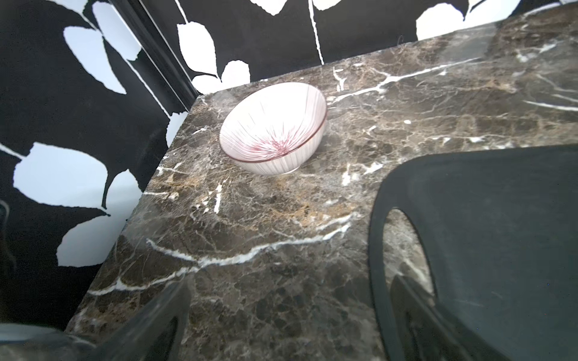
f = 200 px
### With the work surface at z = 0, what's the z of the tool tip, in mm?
About 73 millimeters

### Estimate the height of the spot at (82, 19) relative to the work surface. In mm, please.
About 168 millimeters

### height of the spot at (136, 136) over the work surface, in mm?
About 27 millimeters

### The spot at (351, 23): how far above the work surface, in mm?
About 38 millimeters

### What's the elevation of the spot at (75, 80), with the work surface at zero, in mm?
About 124 millimeters

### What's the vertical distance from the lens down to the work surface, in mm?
About 175 millimeters

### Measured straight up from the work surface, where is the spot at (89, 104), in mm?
About 97 millimeters

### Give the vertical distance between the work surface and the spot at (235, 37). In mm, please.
About 68 millimeters

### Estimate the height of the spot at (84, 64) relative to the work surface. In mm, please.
About 131 millimeters

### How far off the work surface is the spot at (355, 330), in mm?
About 0 millimeters

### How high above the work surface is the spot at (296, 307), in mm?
About 0 millimeters

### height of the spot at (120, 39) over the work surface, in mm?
About 130 millimeters

